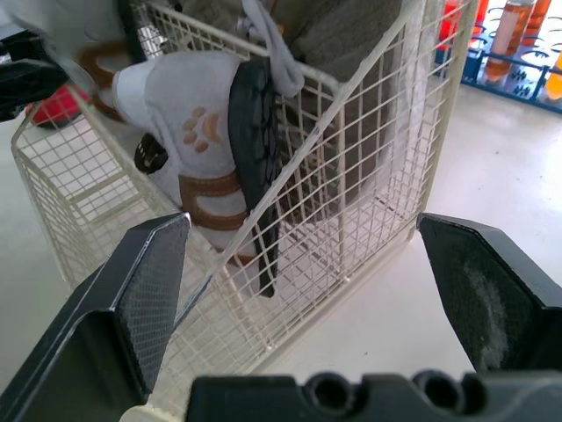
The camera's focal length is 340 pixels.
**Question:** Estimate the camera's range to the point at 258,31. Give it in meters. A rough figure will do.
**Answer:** Close to 0.14 m.

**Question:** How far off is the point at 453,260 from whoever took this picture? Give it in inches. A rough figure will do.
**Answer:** It's about 3 in away.

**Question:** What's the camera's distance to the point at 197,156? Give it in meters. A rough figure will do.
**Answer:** 0.13 m from the camera.

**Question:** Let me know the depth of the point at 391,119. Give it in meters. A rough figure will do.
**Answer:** Depth: 0.17 m.

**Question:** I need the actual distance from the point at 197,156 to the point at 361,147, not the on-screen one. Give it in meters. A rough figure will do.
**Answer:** Straight line: 0.08 m.

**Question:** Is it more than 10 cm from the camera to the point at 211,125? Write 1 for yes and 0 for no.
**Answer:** 1

